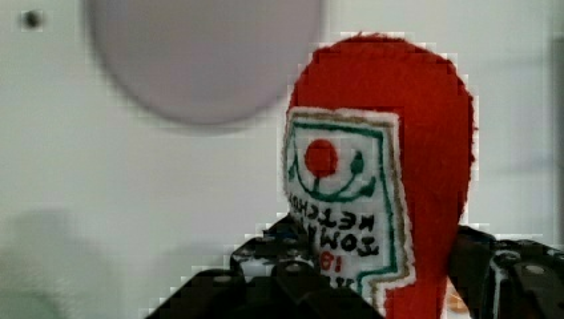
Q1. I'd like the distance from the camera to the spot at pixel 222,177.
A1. 42.3 cm.

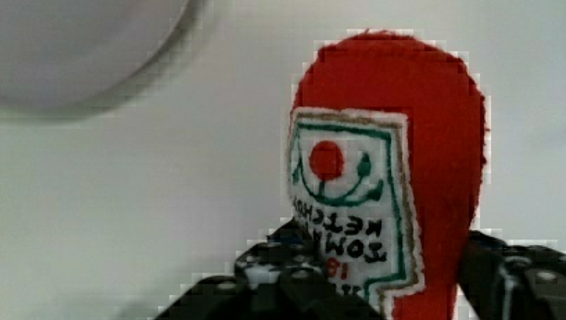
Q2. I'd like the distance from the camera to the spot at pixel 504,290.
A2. 11.8 cm.

